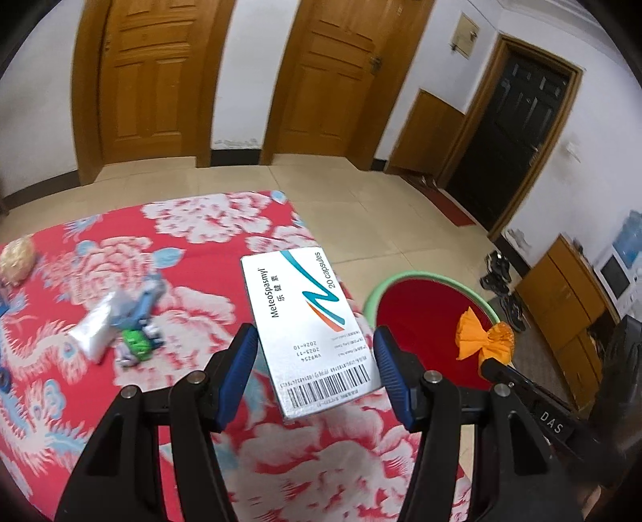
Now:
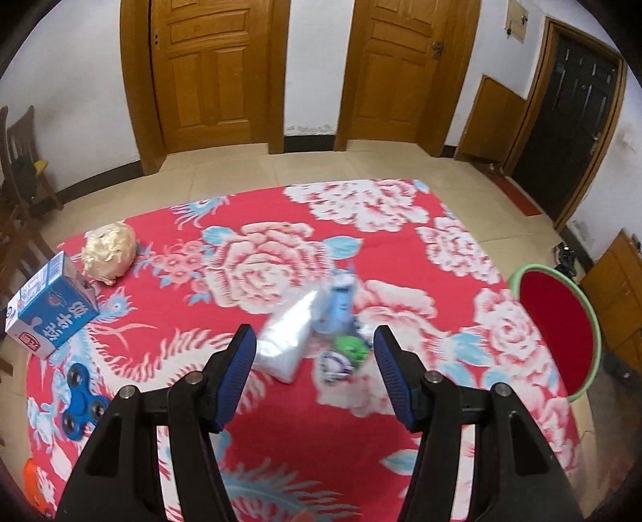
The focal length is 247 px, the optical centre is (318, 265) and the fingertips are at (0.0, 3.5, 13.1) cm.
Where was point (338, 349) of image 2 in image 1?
[124, 340]
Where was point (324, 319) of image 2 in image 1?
[126, 316]
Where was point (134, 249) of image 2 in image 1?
[32, 258]
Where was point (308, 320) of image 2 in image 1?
[107, 316]
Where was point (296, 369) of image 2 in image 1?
[101, 354]
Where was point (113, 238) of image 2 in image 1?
[18, 249]
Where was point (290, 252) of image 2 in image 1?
[127, 262]
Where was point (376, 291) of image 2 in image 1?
[181, 296]
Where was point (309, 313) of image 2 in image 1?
[108, 310]
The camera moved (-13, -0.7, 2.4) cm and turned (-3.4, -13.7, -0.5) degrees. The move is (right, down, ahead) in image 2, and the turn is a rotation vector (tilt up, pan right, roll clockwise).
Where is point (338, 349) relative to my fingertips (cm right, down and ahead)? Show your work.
In image 1: (124, 340)
Lens distortion: too large to triangulate
Depth ≈ 15.7 cm
Right of the camera ≈ 1.3 cm
Down from the camera ≈ 5.5 cm
From the fingertips = (right, down, depth) − fingertips = (1.3, 5.5, 15.7) − (0.0, 3.5, 13.1) = (1.3, 2.0, 2.6) cm
Between the fingers? no
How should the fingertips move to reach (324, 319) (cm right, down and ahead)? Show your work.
In image 1: (126, 316)
Lens distortion: too large to triangulate
Depth ≈ 16.8 cm
Right of the camera = (x − centre x) × depth / focal length = (324 − 318) × 16.8 / 247 = 0.4 cm
Down from the camera = (y − centre y) × depth / focal length = (319 − 265) × 16.8 / 247 = 3.7 cm
From the fingertips = (right, down, depth) − fingertips = (0.4, 3.7, 16.8) − (0.0, 3.5, 13.1) = (0.4, 0.2, 3.7) cm
Between the fingers? no
